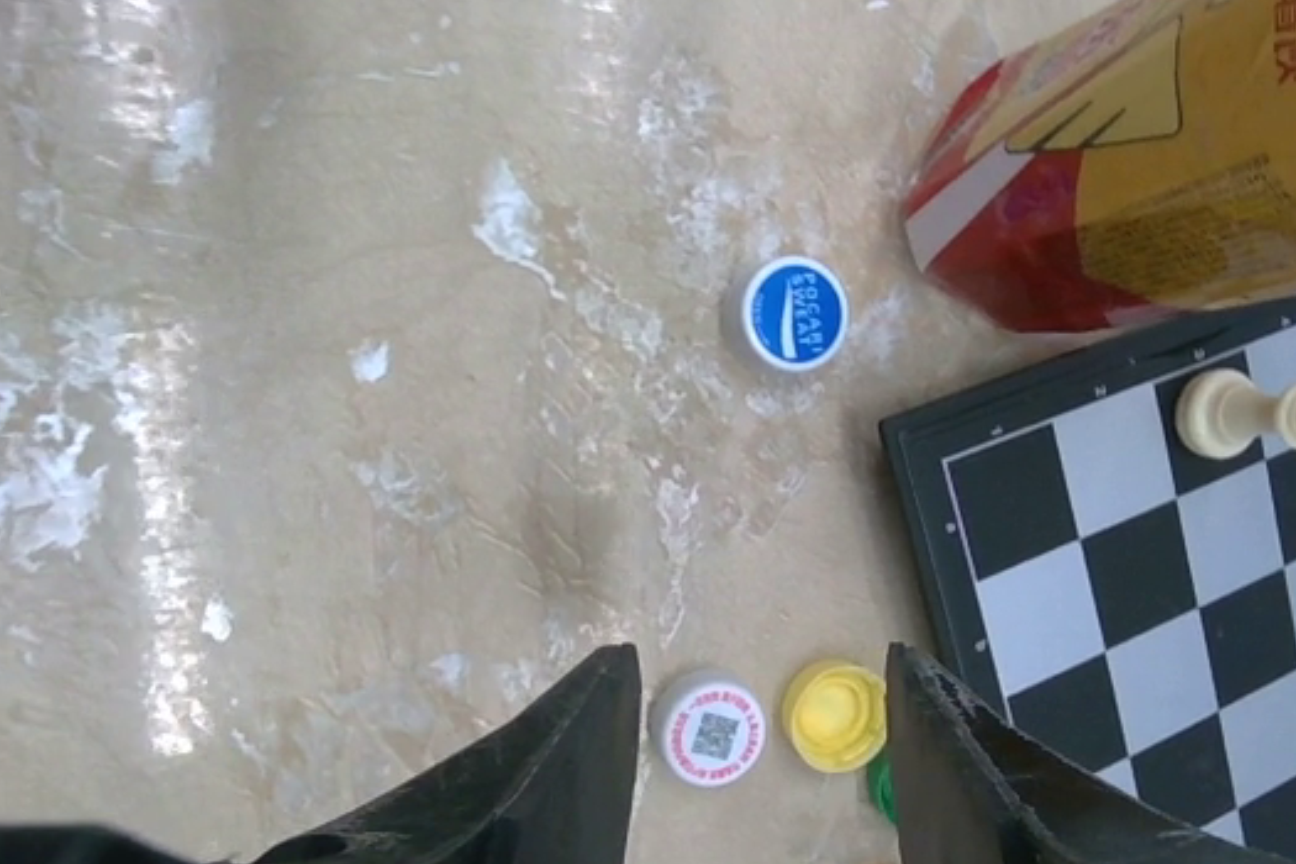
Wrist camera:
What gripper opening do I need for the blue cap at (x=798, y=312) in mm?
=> About 27 mm, judging by the image.
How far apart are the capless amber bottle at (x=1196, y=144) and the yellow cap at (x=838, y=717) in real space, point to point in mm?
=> Around 169 mm.
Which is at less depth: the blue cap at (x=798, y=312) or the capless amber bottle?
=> It's the capless amber bottle.
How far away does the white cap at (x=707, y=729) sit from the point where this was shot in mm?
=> The white cap at (x=707, y=729) sits about 259 mm away.
